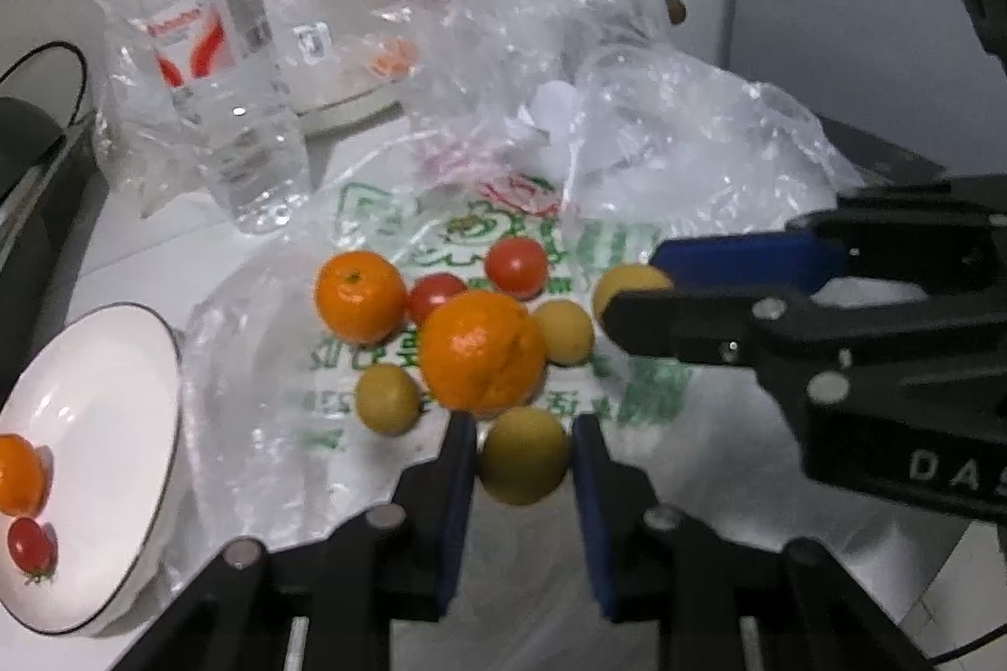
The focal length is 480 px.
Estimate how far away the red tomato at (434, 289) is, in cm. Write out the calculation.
Actual span ≈ 2.4 cm
Opposite edges: (408, 310), (454, 274)
Apparent span = √((454 - 408)² + (310 - 274)²) = 58 px
Distance = focal length × actual span / apparent span = 480 × 2.4 / 58 = 19.9 cm
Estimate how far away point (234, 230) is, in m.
0.27
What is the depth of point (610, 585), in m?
0.07
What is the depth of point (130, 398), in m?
0.18
